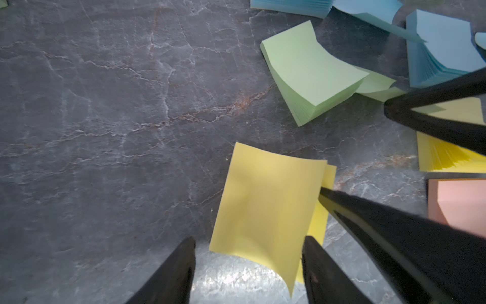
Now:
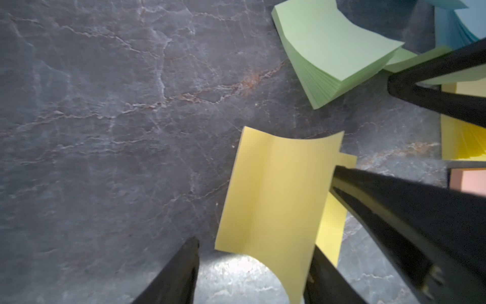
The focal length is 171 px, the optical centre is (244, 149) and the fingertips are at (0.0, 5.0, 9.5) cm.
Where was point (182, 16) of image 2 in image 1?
[184, 50]
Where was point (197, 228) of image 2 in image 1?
[194, 232]
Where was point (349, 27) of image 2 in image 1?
[325, 57]
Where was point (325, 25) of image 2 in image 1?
[306, 56]
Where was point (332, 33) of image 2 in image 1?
[312, 62]
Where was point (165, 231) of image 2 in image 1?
[165, 234]
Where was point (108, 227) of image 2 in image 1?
[116, 229]
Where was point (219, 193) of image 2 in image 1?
[214, 200]
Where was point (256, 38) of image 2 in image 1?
[247, 67]
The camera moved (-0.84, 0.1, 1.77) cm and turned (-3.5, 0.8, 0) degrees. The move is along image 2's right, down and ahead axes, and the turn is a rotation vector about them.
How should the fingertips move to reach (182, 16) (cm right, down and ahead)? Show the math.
Match in image 1: (184, 50)
Lens distortion: small
Corrected for the turn = (184, 50) rotated by (3.5, -0.8, 0) degrees = (179, 35)
Disparity in y = 35 − 16 = 19 px
Pixels from centre = 35 − 149 = -114 px
Depth = (focal length × move down − pixels from centre × move ahead) / disparity = (171 × 0.1 − (-114) × 1.77) / 19 = (17.1 − (-201.78)) / 19 = 218.88 / 19 = 11.5 cm
Right of the camera ≈ -4.2 cm
Down from the camera ≈ -8.4 cm
From the fingertips = (right, down, depth) − fingertips = (-4.2, -8.4, 11.5) − (0.0, 5.0, 9.5) = (-4.2, -13.4, 2.0) cm
Between the fingers? no
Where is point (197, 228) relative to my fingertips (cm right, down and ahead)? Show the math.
Match in image 1: (194, 232)
Lens distortion: small
Corrected for the turn = (194, 232) rotated by (3.5, -0.8, 0) degrees = (193, 220)
Disparity in y = 220 − 228 = -8 px, too small to triangulate
Depth ≈ 11.5 cm
Right of the camera ≈ -3.2 cm
Down from the camera ≈ 5.0 cm
From the fingertips = (right, down, depth) − fingertips = (-3.2, 5.0, 11.5) − (0.0, 5.0, 9.5) = (-3.2, 0.0, 2.0) cm
Between the fingers? no
